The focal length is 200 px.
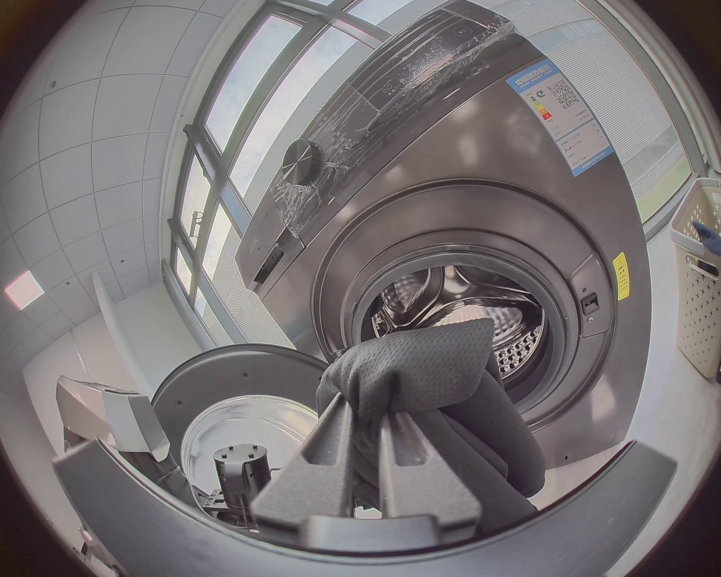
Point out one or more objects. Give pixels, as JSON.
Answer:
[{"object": "garment", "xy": [421, 369]}]

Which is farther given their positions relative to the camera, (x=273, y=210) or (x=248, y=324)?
(x=248, y=324)

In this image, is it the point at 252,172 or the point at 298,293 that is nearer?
the point at 298,293

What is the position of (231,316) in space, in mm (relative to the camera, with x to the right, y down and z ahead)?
(-1758, 380, 2337)

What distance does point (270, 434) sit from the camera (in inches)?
9.00

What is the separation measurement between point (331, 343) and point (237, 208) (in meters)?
1.579

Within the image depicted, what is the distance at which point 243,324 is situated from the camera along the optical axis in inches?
86.39

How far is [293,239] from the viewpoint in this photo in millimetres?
276

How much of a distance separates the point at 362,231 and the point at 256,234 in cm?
20.6

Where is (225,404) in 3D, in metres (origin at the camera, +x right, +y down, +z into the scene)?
(-0.220, 0.187, 0.246)

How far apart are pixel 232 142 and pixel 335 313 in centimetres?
180.3

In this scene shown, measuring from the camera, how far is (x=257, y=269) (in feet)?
1.109

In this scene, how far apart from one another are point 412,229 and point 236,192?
1811 mm

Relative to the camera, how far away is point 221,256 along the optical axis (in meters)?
1.859

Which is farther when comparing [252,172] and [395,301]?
[252,172]

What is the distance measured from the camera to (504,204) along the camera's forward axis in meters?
0.153

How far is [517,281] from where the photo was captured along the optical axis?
172 mm

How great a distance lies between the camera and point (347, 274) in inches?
10.85
